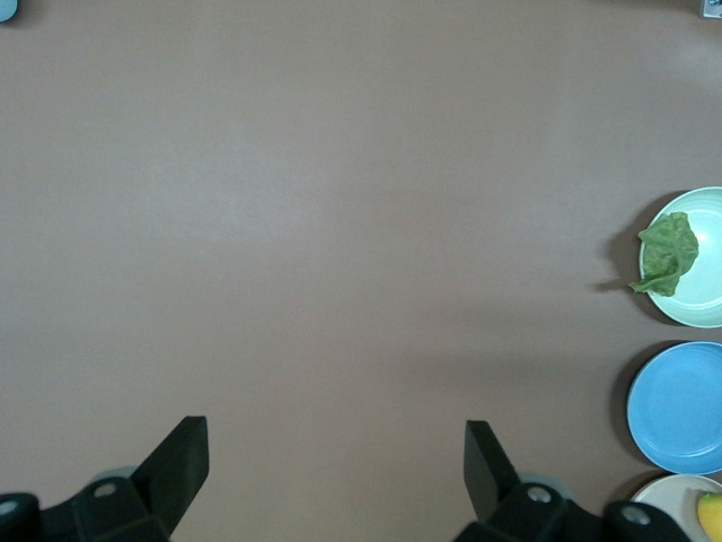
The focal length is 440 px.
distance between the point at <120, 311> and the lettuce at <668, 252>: 78.3 cm.
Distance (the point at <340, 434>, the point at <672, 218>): 56.2 cm.
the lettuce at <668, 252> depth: 60.1 cm.
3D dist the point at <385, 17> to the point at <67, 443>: 77.4 cm.
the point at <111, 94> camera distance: 61.1 cm.
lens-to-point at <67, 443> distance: 64.9 cm.
